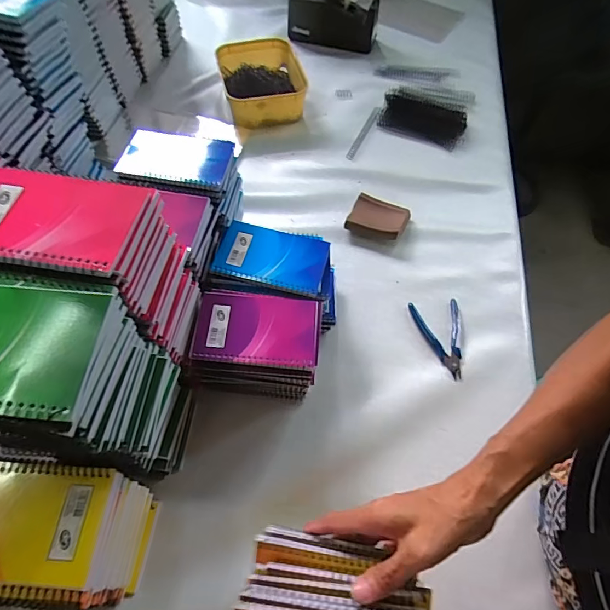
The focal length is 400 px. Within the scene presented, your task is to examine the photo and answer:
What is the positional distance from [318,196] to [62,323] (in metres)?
0.526

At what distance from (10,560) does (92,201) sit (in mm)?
276

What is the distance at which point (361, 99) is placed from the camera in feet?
2.766

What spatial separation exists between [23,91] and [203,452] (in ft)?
1.615

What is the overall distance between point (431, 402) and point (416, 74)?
2.495 ft

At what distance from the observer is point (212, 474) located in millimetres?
467

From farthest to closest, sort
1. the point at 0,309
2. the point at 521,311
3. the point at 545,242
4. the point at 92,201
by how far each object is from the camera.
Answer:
the point at 545,242 > the point at 521,311 > the point at 92,201 > the point at 0,309

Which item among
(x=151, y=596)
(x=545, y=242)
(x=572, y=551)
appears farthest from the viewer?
(x=545, y=242)

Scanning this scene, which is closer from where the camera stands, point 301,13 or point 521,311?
point 521,311

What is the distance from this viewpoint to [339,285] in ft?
2.006

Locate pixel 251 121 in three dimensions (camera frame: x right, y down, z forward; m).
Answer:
(-0.107, -0.363, 0.774)

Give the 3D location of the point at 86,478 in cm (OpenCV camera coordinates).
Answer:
(-18.0, 14.3, 32.9)

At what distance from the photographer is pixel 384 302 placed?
0.601 metres

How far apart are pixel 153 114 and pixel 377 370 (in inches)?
26.89

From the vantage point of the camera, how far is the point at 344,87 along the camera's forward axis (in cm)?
84.9

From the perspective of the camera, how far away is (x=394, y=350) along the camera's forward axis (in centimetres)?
55.6

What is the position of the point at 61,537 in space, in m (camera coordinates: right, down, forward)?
(-0.188, 0.179, 0.309)

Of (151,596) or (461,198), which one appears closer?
(151,596)

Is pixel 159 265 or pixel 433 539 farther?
pixel 159 265

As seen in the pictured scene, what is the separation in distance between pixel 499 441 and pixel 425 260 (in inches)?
14.14

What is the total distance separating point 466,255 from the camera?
2.129 feet

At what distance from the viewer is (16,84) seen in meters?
0.457

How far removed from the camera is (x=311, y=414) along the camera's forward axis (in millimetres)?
506
